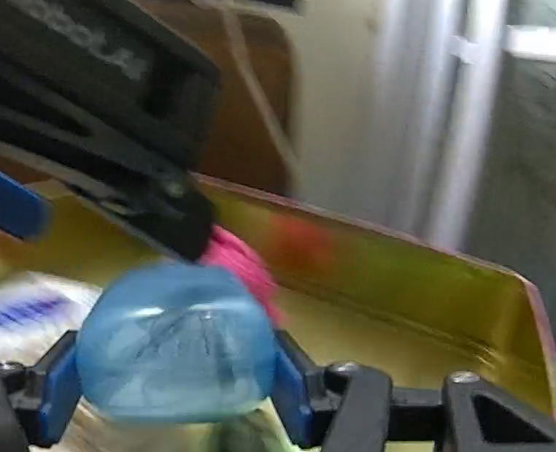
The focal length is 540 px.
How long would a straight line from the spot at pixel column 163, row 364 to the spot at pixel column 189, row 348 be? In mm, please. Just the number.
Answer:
7
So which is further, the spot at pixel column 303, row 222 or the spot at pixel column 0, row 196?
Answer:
spot at pixel column 303, row 222
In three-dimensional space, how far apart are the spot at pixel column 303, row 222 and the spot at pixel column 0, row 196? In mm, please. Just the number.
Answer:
271
